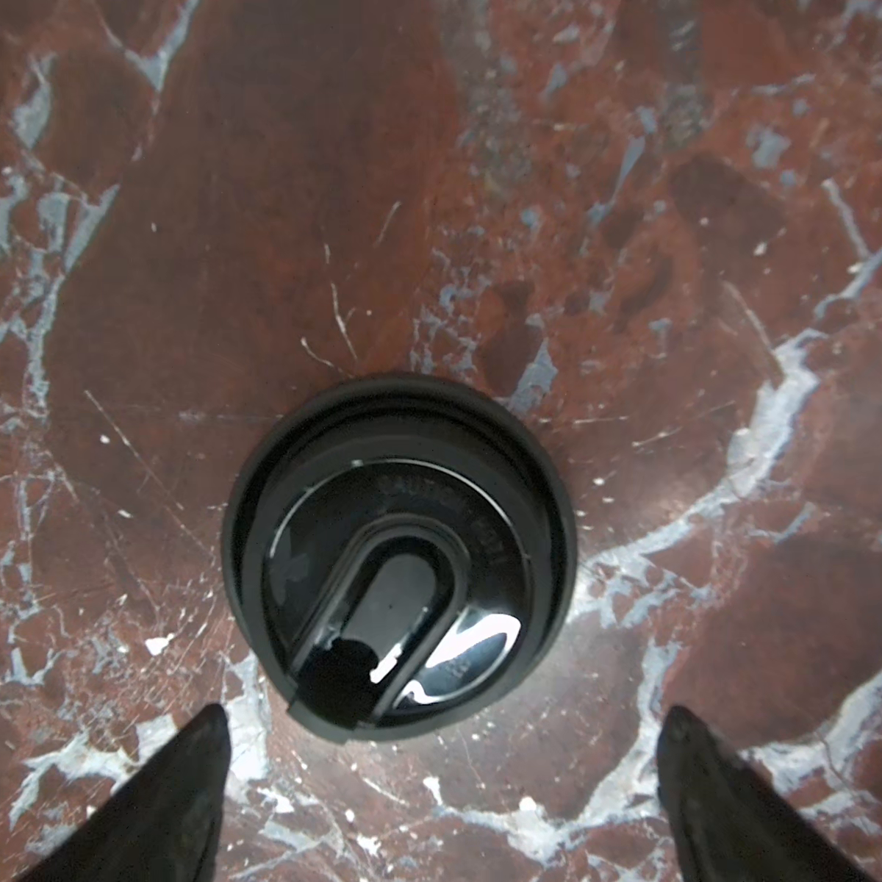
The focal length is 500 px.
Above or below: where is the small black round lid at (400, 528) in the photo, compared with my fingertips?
above
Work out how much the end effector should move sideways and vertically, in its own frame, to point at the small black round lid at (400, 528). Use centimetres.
1.0 to the left, then 2.3 up
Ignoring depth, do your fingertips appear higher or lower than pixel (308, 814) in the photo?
higher
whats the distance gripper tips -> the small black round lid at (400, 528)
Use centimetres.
3.8
